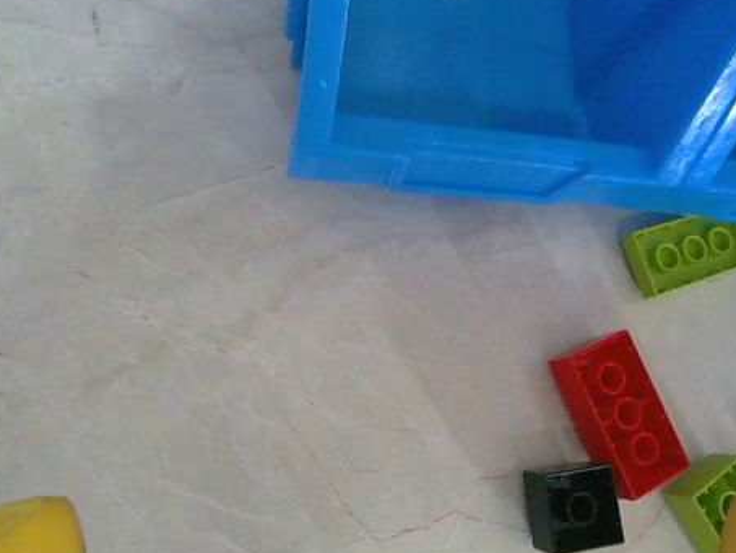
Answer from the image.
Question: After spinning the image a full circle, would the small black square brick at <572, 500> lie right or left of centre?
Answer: right

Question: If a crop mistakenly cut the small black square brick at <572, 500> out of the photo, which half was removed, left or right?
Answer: right

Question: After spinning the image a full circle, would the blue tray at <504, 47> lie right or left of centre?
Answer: right

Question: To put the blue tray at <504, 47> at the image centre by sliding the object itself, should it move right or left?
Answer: left

